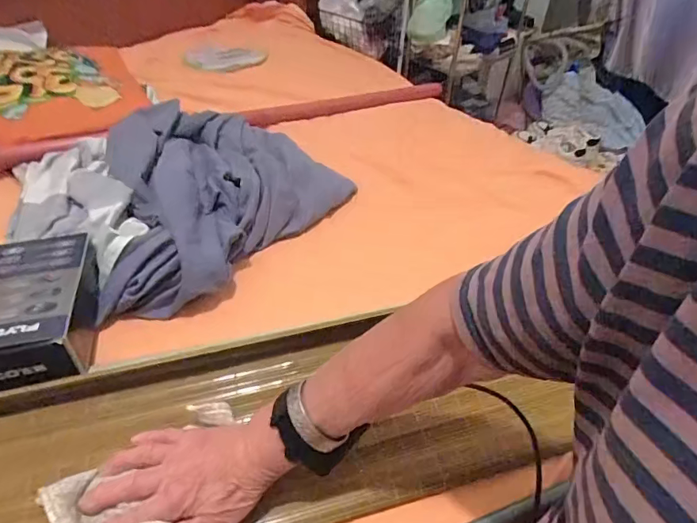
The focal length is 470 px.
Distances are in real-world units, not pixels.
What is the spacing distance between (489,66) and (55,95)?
3.618 feet

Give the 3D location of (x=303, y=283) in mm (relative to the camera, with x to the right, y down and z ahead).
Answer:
(-69, 34, 734)

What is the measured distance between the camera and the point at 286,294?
0.714 metres

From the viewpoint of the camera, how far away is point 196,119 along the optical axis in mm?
886

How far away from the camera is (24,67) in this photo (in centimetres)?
90.5

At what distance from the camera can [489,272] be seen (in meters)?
0.306

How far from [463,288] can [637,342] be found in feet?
0.402

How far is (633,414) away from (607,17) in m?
1.728

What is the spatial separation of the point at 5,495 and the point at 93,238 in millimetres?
331

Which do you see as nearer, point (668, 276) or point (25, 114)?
point (668, 276)

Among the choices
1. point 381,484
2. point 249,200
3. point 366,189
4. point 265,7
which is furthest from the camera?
point 265,7

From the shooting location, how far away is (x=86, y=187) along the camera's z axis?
27.94 inches

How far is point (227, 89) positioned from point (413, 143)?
1.527 feet

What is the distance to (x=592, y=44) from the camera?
1.674 m

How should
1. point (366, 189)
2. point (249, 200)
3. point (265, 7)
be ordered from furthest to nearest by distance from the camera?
point (265, 7) → point (366, 189) → point (249, 200)

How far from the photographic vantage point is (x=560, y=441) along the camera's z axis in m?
0.493

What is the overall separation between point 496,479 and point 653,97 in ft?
5.784

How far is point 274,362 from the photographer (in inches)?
20.88

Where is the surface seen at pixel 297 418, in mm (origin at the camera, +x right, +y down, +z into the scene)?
(-42, 128, 389)

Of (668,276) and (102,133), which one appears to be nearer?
(668,276)

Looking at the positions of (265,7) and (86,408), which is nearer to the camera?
(86,408)

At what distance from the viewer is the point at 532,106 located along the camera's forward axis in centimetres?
162.3

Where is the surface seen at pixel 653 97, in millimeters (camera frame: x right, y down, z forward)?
(1097, -592, 1709)
